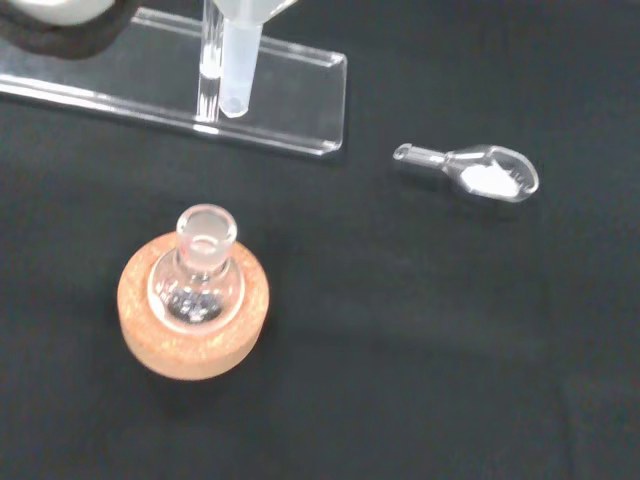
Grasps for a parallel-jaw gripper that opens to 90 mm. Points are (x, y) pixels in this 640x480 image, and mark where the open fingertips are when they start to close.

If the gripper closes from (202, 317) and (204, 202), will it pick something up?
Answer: Yes

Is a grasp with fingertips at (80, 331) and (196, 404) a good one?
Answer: No

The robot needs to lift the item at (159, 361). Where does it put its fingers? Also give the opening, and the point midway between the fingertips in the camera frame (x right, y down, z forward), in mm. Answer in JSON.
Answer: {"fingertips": [[145, 222], [270, 261]], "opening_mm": 66, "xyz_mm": [-58, 1, 314]}

